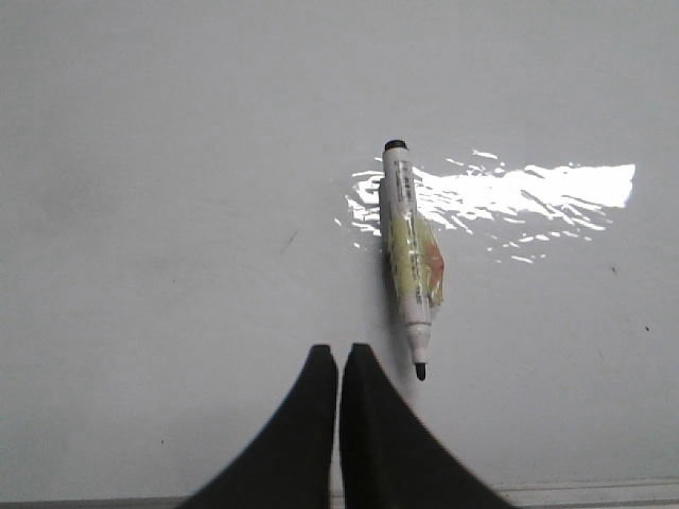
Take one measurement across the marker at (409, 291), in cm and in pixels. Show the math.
Real size ≈ 12.7 cm
Edge pixels: (394, 140), (419, 378)
Size in pixels = √((419 − 394)² + (378 − 140)²) = 239 px
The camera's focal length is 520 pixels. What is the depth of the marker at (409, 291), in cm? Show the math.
Depth = focal length × real size ÷ size in pixels = 520 × 12.7 ÷ 239 = 27.6 cm
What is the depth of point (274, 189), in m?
0.31
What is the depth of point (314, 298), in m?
0.28
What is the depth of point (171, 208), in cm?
30.8
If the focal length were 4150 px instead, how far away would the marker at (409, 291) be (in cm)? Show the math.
Depth = focal length × real size ÷ size in pixels = 4150 × 12.7 ÷ 239 = 220.5 cm
